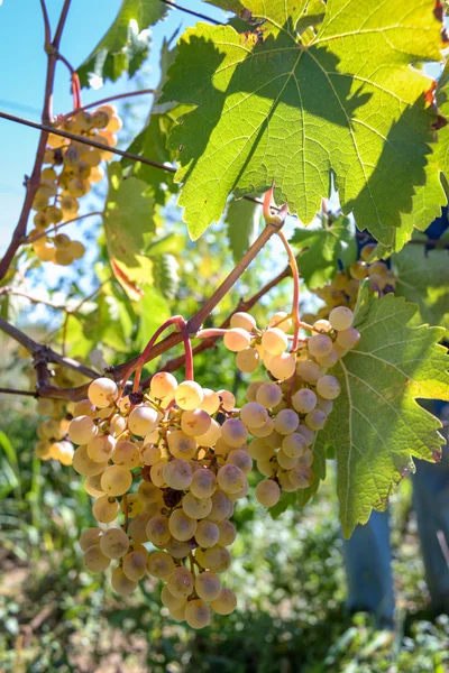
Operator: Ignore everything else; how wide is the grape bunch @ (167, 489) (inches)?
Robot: 3.7
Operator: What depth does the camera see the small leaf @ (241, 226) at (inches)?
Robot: 30.4
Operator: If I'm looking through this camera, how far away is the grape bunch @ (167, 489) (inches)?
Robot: 20.3
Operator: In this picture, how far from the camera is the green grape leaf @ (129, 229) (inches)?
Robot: 28.4
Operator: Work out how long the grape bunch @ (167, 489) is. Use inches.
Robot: 5.7
